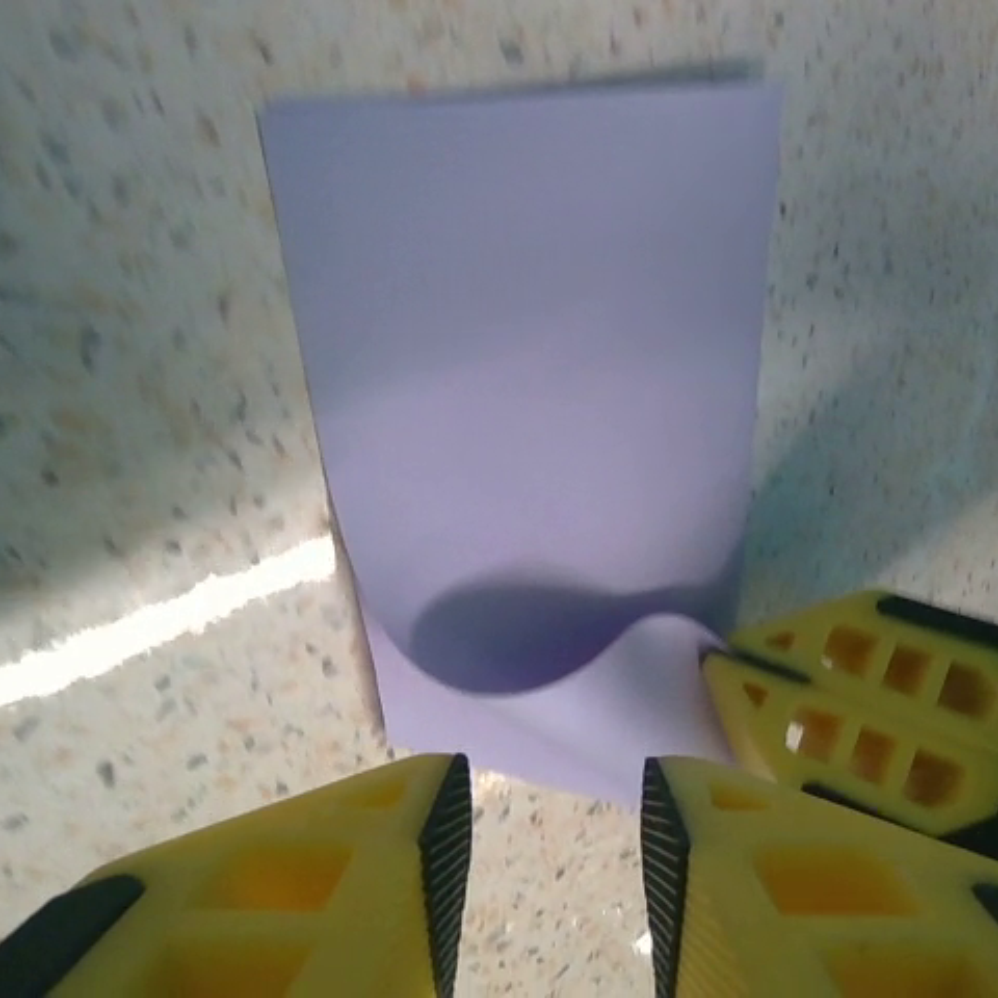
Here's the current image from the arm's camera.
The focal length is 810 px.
how far to strafe and how far to raise or lower to aim at the paper at (524, 375)
A rough figure will do.
Answer: left: 6 mm, up: 27 mm
Advance the TCP 30 mm along its approach direction: would it remain short of the paper at (524, 375)?
Answer: yes
